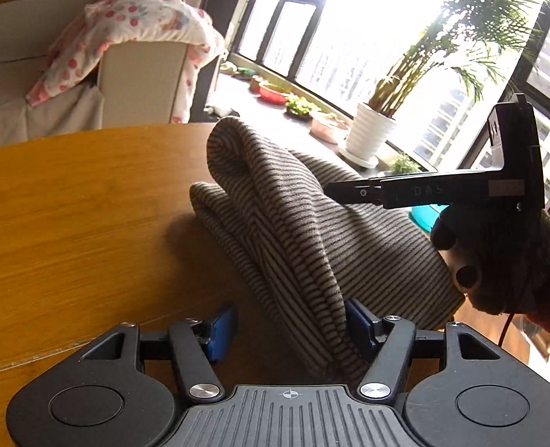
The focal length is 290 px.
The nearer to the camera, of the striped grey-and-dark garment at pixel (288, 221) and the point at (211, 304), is the striped grey-and-dark garment at pixel (288, 221).
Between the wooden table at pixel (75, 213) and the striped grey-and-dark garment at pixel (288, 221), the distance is 178 mm.
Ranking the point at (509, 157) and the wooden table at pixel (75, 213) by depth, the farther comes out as the wooden table at pixel (75, 213).
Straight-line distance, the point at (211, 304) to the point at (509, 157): 233 mm.
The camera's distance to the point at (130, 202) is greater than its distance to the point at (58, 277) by 78 mm.
